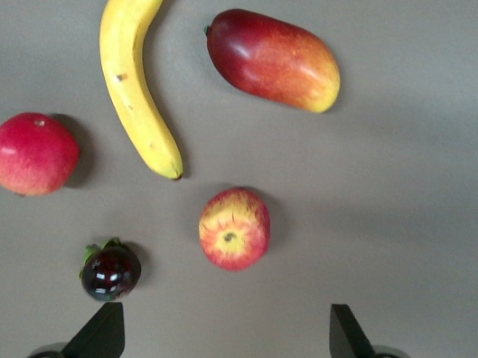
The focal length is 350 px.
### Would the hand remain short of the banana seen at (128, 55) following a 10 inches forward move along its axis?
no

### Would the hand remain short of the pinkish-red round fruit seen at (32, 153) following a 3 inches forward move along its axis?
yes

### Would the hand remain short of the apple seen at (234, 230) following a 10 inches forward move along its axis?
no

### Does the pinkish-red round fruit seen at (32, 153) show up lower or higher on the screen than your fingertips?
higher

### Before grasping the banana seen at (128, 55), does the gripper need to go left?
yes

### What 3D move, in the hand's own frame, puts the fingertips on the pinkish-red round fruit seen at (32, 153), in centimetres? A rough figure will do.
left by 18 centimetres, up by 8 centimetres, forward by 15 centimetres

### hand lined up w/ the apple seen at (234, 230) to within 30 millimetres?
yes

